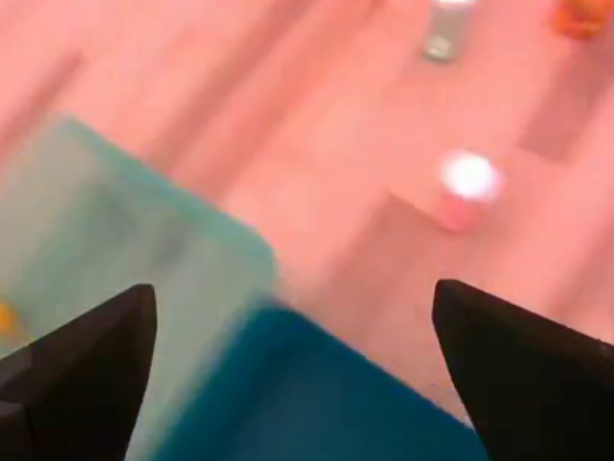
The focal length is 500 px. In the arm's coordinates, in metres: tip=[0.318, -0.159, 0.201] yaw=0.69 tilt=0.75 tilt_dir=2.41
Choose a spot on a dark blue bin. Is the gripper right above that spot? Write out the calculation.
Dark blue bin: at (319, 413)
Spot straight below the gripper: (315, 381)
Offset right in the picture ≈ 0.002 m
Offset up in the picture ≈ -0.018 m
Picture right, in the arm's axes = (cos(yaw), sin(yaw)) = (cos(0.69), sin(0.69)) = (0.771, 0.637)
Picture up, in the arm's axes = (-sin(yaw), cos(yaw)) = (-0.637, 0.771)
Move = offset right × picture right + offset up × picture up = 0.002 × (0.771, 0.637) + (-0.018) × (-0.637, 0.771) = (0.013, -0.013) m
Goal = tip + move = (0.318, -0.159) + (0.013, -0.013) = (0.331, -0.172) m
Length of the move = √(0.013² + (-0.013)²) = 0.018 m
Lined up (within 0.02 m)? 0.018 < 0.02, so yes
